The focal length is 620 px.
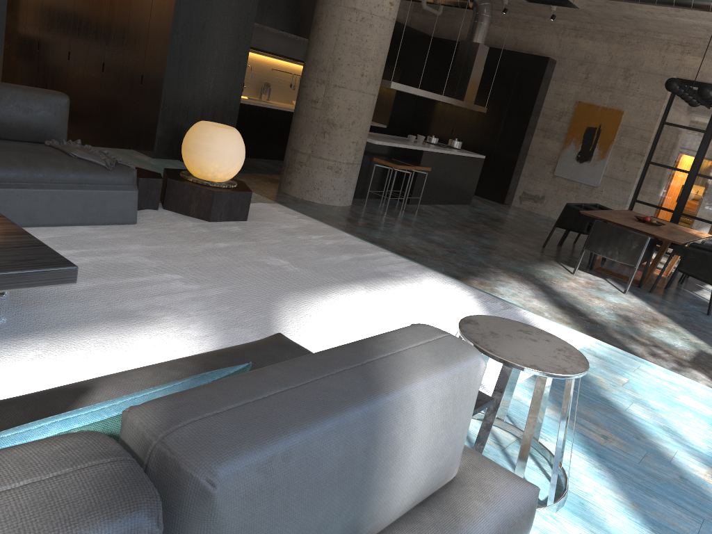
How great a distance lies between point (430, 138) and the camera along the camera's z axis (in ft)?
36.1

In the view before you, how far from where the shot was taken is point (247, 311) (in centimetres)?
302

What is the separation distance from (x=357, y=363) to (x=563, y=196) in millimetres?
12290

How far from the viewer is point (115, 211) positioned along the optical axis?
3.78 metres

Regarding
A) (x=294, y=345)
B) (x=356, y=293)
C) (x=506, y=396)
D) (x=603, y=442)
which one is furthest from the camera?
(x=356, y=293)

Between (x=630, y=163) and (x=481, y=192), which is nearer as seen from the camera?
(x=630, y=163)

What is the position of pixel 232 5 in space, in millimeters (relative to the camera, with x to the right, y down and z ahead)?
(-1260, -2665, 6293)

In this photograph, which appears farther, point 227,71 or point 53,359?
point 227,71

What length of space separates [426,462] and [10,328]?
6.01ft

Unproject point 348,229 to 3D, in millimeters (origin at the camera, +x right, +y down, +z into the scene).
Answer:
(-95, -451, 7334)

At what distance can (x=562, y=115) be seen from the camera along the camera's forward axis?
12.4m

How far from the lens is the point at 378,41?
796 cm

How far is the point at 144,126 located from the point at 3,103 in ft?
8.79

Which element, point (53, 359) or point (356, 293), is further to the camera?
point (356, 293)

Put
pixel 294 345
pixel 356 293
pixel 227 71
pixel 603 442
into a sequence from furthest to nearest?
pixel 227 71 → pixel 356 293 → pixel 603 442 → pixel 294 345

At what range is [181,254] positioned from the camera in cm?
361

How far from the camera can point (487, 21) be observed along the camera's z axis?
10.5m

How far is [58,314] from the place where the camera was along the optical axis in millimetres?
2505

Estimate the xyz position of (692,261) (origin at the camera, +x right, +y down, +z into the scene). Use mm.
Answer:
(4151, -64, 7614)

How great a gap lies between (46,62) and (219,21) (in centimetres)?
256

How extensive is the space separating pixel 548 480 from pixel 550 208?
441 inches

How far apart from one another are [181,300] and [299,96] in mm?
5901

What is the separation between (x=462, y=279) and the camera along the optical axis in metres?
6.40
